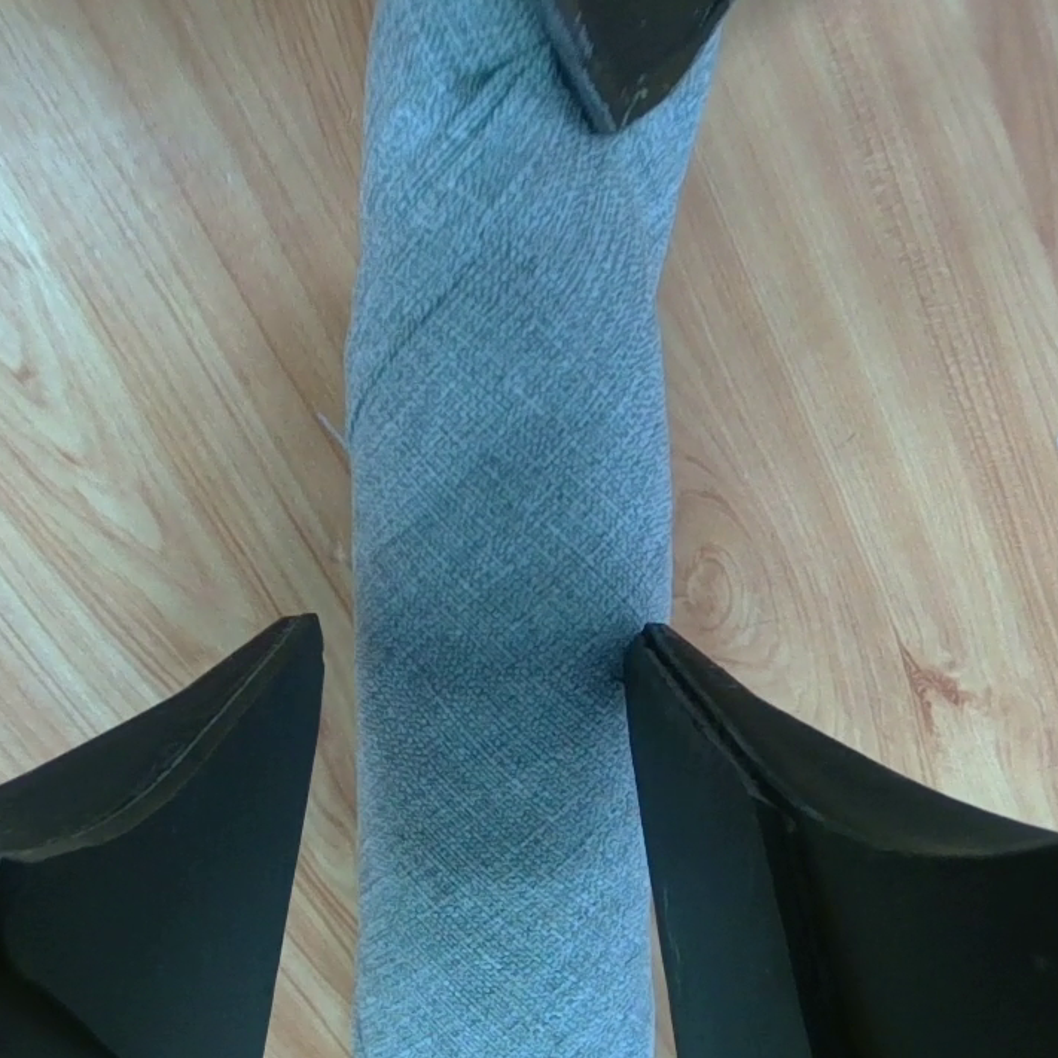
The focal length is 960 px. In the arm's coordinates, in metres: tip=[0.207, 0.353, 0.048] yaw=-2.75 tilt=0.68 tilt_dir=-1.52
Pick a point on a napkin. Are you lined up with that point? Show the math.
Napkin: pixel (505, 493)
Where the gripper would land if it went straight down: (469, 642)
Error right in the picture: about 0.003 m
Error up in the picture: about 0.025 m
Picture right, in the arm's axes = (cos(yaw), sin(yaw)) = (cos(-2.75), sin(-2.75)) = (-0.924, -0.382)
Picture up, in the arm's axes = (-sin(yaw), cos(yaw)) = (0.382, -0.924)
Move = error right * picture right + error up * picture up = 0.003 * (-0.924, -0.382) + 0.025 * (0.382, -0.924) = (0.007, -0.024) m
Target = tip + move = (0.207, 0.353) + (0.007, -0.024) = (0.214, 0.329) m
Distance to move = sqrt(0.007^2 + (-0.024)^2) = 0.025 m
Lined up (within 0.02 m)? 0.025 >= 0.02, so no
